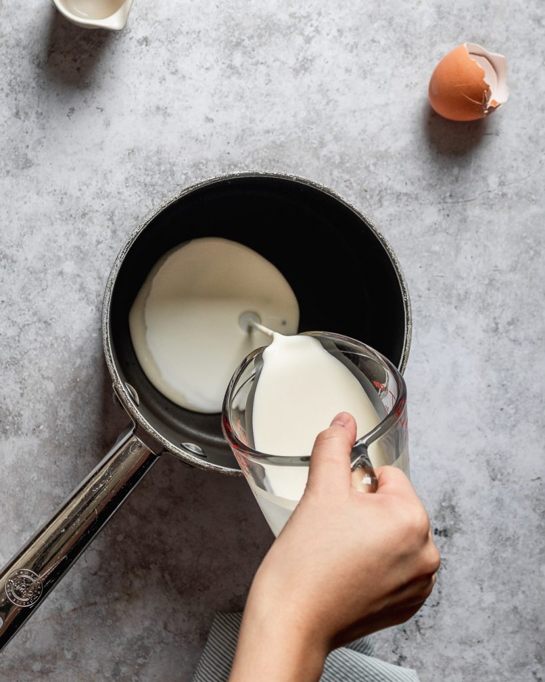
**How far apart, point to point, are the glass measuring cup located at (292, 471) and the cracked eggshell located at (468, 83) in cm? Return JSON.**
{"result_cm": 26.8}

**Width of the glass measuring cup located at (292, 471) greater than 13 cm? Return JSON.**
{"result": false}

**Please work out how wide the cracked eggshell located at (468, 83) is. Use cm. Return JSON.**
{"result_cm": 4.4}

